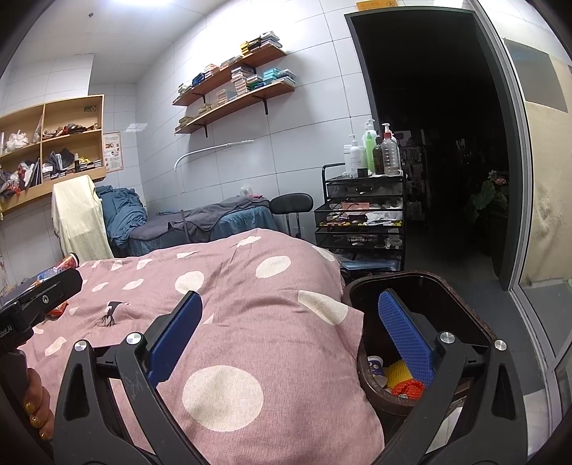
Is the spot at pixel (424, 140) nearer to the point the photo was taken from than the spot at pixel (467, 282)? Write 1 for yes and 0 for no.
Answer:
0
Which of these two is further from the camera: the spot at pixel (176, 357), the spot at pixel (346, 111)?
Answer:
spot at pixel (346, 111)
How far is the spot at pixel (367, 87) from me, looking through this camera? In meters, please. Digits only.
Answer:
1.07
